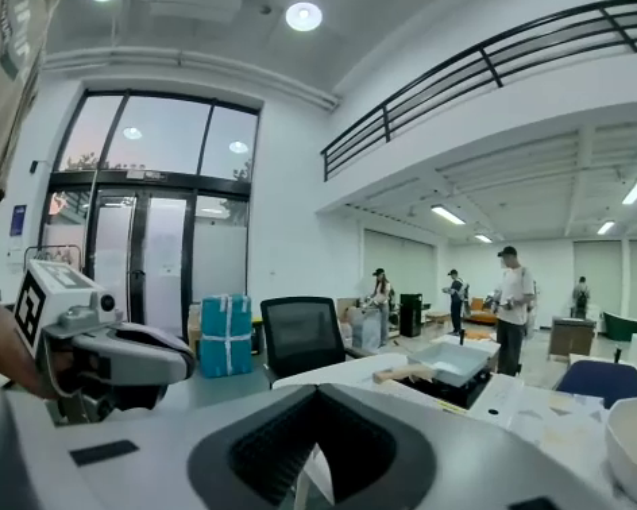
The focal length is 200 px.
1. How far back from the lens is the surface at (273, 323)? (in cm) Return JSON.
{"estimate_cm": 105.6}
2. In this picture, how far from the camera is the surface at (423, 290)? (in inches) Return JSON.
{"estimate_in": 207.8}
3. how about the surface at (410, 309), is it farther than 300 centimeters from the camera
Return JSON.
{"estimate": true}
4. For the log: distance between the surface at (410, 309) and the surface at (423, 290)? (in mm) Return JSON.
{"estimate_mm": 1341}
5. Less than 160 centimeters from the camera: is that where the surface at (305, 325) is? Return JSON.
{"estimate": true}
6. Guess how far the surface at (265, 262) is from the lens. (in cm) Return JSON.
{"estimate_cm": 328.5}
